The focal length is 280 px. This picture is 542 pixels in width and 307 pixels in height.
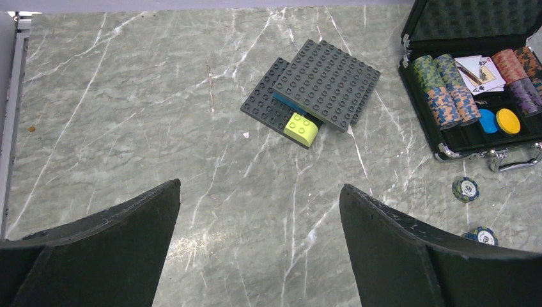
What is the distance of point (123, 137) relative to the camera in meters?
0.412

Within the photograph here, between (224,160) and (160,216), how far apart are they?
30.0 cm

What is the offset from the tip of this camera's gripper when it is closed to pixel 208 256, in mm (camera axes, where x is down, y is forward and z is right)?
(118, 221, -77)

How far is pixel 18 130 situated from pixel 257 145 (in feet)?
1.137

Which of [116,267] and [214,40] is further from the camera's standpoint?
[214,40]

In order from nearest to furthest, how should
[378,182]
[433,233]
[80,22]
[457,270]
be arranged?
[457,270] → [433,233] → [378,182] → [80,22]

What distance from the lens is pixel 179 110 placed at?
44.0cm

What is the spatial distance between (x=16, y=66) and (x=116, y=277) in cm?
52.0

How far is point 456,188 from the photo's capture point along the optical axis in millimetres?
452

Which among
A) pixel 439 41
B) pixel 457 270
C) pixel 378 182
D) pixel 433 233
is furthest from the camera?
pixel 439 41

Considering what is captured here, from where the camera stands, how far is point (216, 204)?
396mm

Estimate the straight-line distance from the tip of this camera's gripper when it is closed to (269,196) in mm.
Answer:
266

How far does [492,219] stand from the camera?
451 millimetres

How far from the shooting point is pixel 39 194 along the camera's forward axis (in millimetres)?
368

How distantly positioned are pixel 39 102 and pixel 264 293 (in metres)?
0.435

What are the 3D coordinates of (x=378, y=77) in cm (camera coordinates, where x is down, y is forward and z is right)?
(-14.3, 50.3, 19.9)

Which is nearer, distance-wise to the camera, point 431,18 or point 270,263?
point 270,263

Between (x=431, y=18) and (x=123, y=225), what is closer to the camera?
(x=123, y=225)

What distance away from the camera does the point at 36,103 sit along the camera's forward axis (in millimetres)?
411

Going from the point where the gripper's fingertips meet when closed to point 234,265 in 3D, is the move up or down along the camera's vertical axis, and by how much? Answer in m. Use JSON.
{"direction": "down", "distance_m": 0.131}

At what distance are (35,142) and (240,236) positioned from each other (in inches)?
12.71

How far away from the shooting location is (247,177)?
41.7 centimetres

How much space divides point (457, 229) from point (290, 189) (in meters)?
0.277

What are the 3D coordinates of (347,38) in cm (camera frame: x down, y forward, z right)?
(-23.3, 54.6, 15.3)

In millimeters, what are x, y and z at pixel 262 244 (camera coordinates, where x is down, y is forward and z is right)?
(125, 386, -11)

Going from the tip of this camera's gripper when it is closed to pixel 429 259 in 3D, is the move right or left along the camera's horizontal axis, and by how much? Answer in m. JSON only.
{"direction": "right", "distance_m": 0.044}

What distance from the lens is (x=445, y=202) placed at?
449 millimetres
